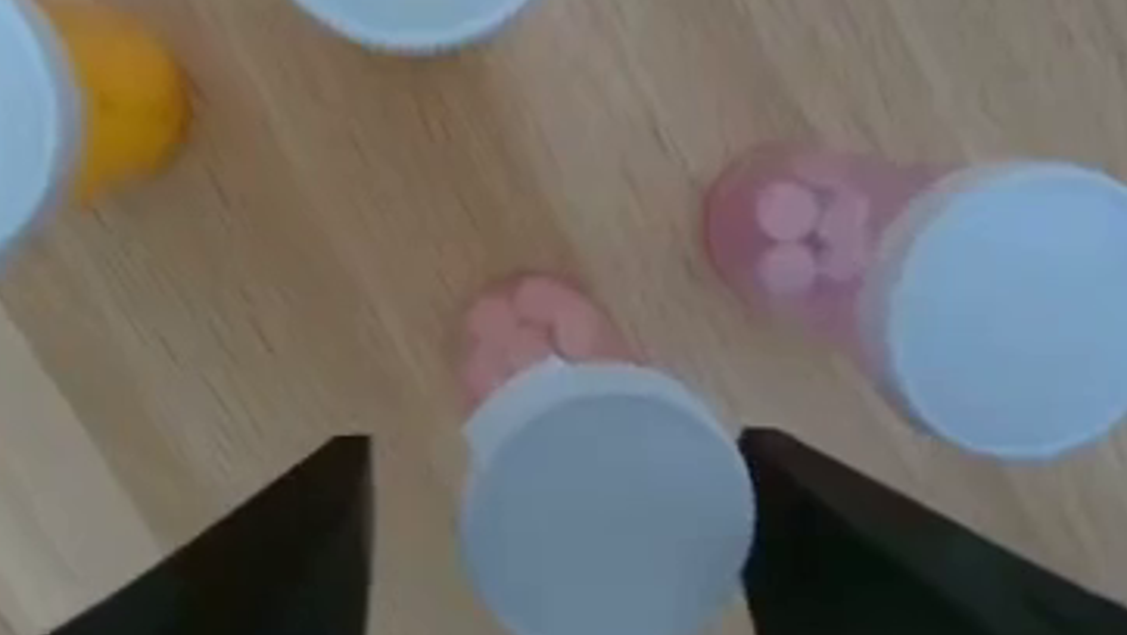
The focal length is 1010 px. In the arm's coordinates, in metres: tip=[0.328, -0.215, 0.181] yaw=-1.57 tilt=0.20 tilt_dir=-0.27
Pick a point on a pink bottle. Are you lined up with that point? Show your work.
Pink bottle: at (605, 512)
Going straight down, the gripper lands at: (561, 474)
Error right in the picture ≈ 0.001 m
Error up in the picture ≈ 0.004 m
Picture right, in the arm's axes = (cos(yaw), sin(yaw)) = (cos(-1.57), sin(-1.57)) = (0.001, -1.000)
Picture up, in the arm's axes = (-sin(yaw), cos(yaw)) = (1.000, 0.001)
Move = error right × picture right + error up × picture up = 0.001 × (0.001, -1.000) + 0.004 × (1.000, 0.001) = (0.004, -0.001) m
Target = tip + move = (0.328, -0.215) + (0.004, -0.001) = (0.332, -0.216) m
Distance to move = √(0.004² + (-0.001)²) = 0.004 m
Lined up (within 0.02 m)? 0.004 < 0.02, so yes
